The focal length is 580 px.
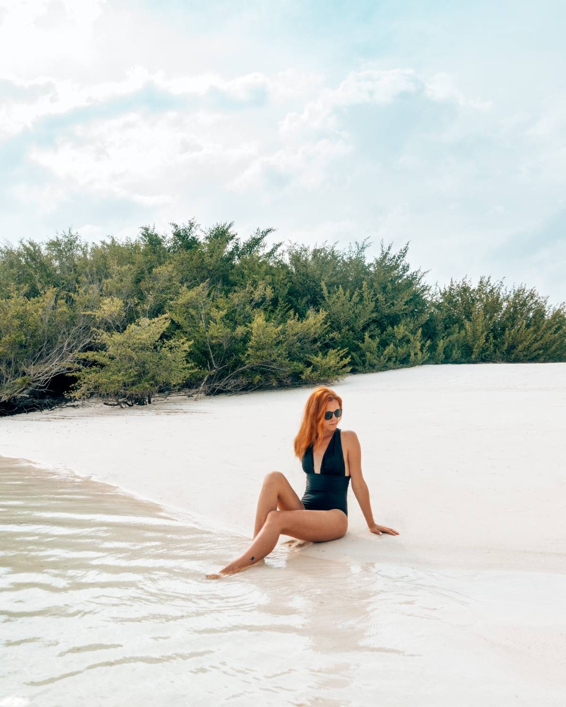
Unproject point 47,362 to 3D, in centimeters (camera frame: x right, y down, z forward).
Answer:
(-563, 21, 1387)

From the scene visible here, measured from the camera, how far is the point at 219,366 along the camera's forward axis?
1518cm

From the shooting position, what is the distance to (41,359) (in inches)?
547

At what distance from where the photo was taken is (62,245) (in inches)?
696

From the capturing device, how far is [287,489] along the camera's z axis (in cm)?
420

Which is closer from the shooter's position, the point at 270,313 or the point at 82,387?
the point at 82,387

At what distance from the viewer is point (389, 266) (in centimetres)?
1981

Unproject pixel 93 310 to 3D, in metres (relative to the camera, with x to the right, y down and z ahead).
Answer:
(-4.90, -1.11, 14.94)

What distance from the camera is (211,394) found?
1550 centimetres

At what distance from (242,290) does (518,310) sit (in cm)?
1009

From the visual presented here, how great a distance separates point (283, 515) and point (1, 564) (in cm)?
187

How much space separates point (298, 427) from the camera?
8.95 meters

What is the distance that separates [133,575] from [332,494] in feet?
4.93

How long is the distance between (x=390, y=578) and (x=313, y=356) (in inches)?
475

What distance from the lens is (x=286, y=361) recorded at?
49.3 ft

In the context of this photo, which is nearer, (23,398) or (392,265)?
(23,398)

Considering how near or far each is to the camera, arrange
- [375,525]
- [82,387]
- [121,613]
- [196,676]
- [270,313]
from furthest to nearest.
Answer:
[270,313] → [82,387] → [375,525] → [121,613] → [196,676]

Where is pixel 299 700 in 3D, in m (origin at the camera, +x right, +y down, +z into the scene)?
(0.06, 1.30, 2.17)

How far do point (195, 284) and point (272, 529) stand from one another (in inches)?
606

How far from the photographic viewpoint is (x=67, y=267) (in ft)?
57.2

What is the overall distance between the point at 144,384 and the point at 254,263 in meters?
7.23

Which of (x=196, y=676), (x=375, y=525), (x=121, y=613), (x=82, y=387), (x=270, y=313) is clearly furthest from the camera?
(x=270, y=313)

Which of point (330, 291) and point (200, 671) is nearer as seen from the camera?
point (200, 671)
